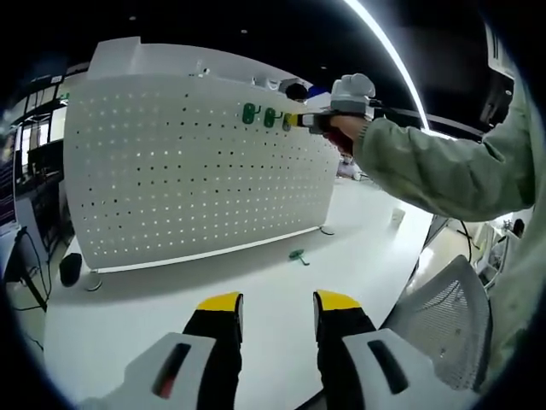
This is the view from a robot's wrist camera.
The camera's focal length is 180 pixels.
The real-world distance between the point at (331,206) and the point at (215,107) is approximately 30 inches.
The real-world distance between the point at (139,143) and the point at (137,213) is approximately 5 inches.
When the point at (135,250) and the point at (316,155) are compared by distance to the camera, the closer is the point at (135,250).
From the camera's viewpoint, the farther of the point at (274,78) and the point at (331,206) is the point at (274,78).
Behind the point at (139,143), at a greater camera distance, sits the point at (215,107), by 2 inches.
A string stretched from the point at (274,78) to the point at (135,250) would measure 138 inches.
